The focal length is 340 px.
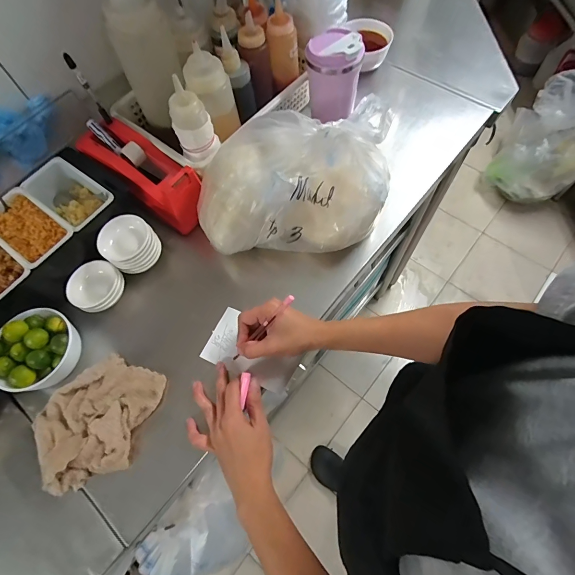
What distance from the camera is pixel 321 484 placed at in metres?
1.144

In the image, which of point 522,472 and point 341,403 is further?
point 341,403

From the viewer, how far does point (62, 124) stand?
50.9cm

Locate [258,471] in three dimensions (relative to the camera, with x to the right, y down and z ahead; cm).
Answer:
(-3.1, 19.4, 36.3)

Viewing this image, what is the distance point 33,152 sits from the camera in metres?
0.505

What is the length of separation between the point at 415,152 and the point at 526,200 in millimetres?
895

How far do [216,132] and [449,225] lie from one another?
1.218 m

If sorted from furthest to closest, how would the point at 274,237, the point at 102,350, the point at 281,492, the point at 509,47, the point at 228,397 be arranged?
the point at 509,47, the point at 281,492, the point at 102,350, the point at 274,237, the point at 228,397

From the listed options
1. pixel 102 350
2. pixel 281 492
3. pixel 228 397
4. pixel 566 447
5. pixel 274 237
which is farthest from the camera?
pixel 281 492

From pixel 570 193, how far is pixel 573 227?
0.278 m

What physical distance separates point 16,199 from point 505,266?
1.571 meters

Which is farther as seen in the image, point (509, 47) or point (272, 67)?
point (509, 47)

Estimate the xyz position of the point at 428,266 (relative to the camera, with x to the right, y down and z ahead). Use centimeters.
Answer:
(58.2, -8.6, 141.8)

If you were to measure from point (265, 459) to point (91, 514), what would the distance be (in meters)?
0.223

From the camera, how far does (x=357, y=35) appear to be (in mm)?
493

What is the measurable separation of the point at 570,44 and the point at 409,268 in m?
1.035

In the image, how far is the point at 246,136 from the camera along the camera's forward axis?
0.454 metres

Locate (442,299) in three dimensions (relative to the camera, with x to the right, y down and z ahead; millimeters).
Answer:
(643, 49, 1422)

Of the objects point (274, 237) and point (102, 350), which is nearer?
point (274, 237)

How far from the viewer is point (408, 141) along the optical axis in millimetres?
790

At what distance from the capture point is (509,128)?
144.3 centimetres

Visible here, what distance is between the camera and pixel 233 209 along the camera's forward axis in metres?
0.431

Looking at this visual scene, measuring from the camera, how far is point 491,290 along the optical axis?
1.376 m
